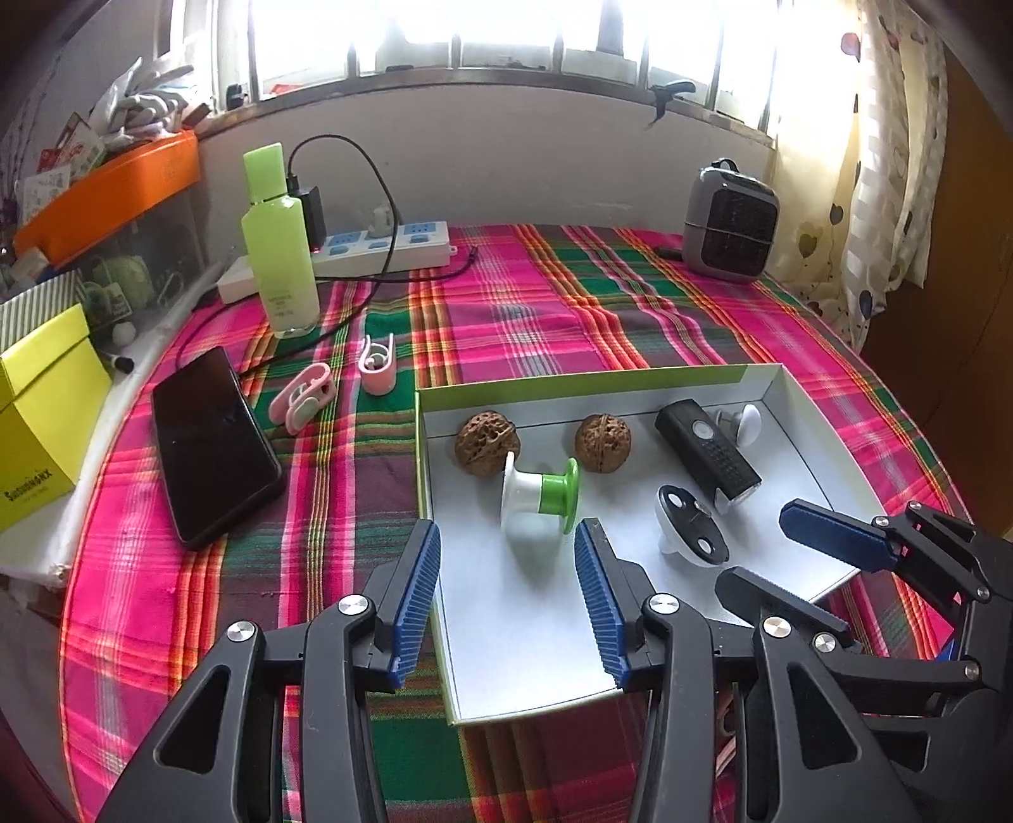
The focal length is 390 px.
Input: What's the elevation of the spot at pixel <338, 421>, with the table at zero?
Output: approximately 0.0 centimetres
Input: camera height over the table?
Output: approximately 16.1 centimetres
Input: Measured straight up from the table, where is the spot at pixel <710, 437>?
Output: approximately 2.4 centimetres
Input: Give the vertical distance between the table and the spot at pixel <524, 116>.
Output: approximately 14.4 centimetres
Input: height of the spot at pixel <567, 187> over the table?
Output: approximately 3.5 centimetres
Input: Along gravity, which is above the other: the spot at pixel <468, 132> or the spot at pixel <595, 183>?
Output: the spot at pixel <468, 132>
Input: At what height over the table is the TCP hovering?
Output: approximately 4.0 centimetres
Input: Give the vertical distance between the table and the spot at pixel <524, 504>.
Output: approximately 2.2 centimetres
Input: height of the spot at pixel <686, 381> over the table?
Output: approximately 2.6 centimetres
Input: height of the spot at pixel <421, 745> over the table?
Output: approximately 0.0 centimetres
